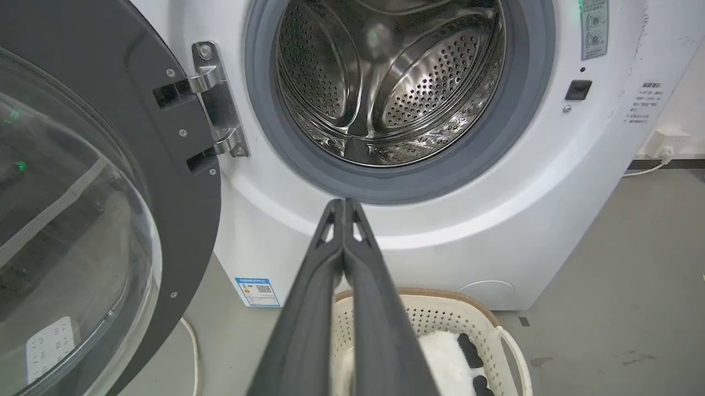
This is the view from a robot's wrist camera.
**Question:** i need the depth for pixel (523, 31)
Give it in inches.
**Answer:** 10.4 in.

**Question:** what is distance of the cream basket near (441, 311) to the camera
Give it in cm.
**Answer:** 48.9 cm.

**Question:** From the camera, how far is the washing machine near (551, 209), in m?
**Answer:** 0.375 m.

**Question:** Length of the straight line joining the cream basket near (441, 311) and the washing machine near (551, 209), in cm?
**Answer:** 25.5 cm.

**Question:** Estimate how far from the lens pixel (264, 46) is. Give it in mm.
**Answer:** 286 mm.

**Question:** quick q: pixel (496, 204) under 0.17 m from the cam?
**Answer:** No.

